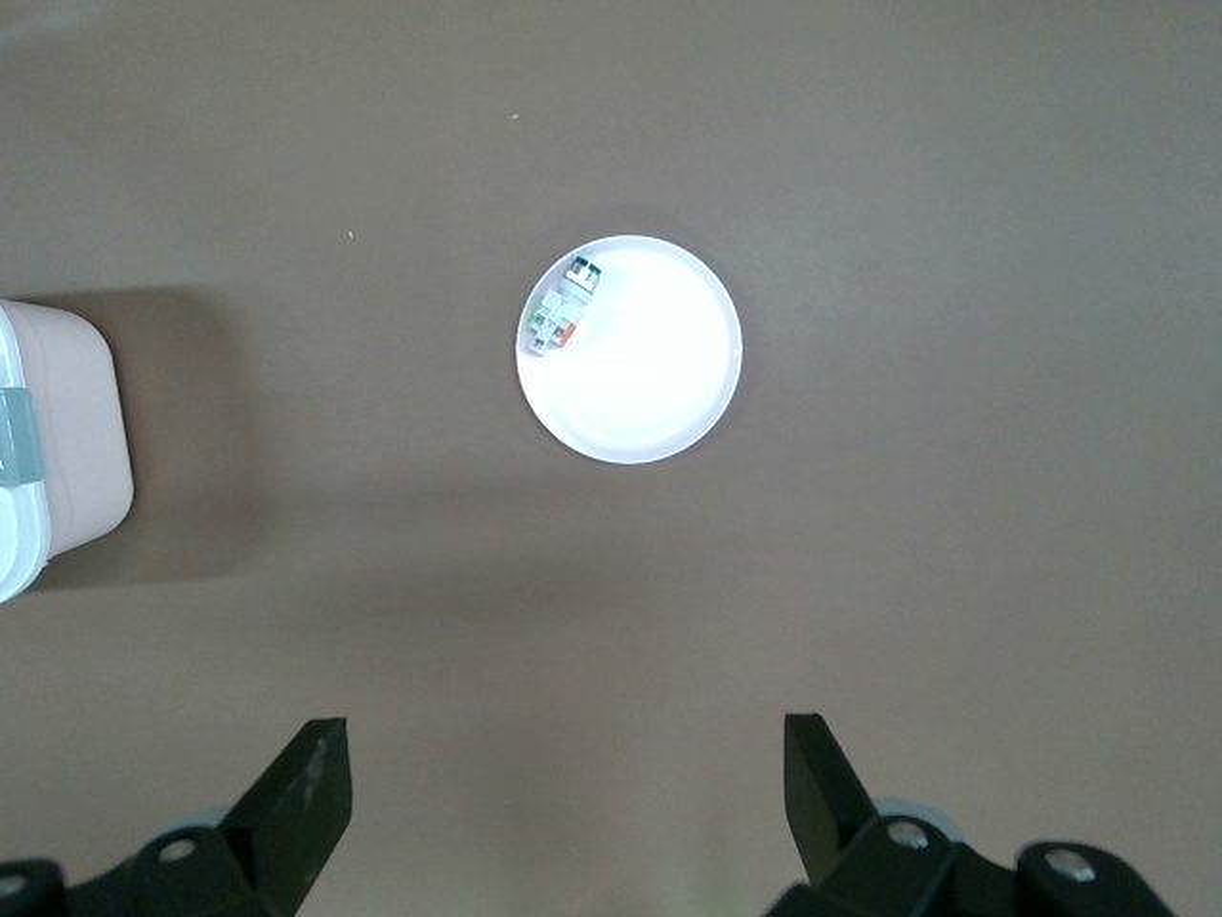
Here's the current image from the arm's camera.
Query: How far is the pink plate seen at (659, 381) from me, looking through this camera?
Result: I'd say 61.7 centimeters.
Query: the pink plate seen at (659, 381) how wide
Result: 18.5 centimeters or so.
